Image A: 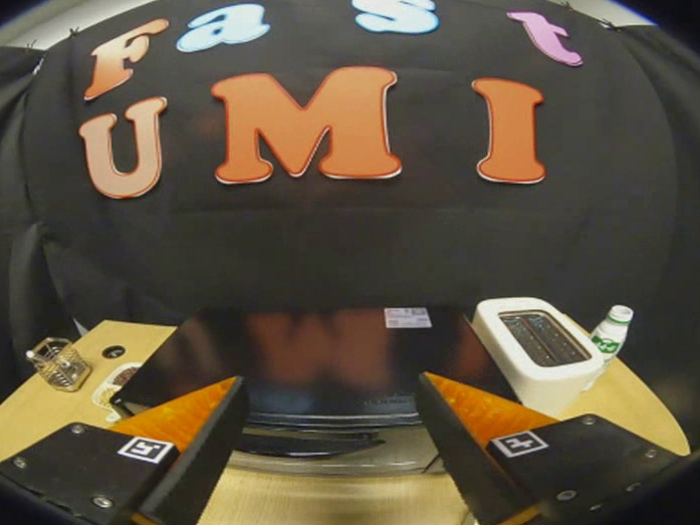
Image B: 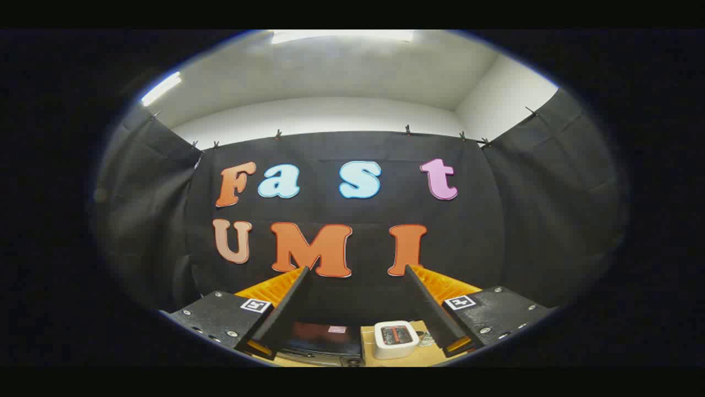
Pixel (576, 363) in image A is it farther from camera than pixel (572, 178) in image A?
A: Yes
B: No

B

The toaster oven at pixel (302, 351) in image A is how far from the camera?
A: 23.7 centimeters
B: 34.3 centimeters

B

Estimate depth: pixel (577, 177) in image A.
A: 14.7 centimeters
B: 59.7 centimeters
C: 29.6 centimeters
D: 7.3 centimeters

B

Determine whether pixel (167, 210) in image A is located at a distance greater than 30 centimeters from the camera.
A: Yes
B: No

A

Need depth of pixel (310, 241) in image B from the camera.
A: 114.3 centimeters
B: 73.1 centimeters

B

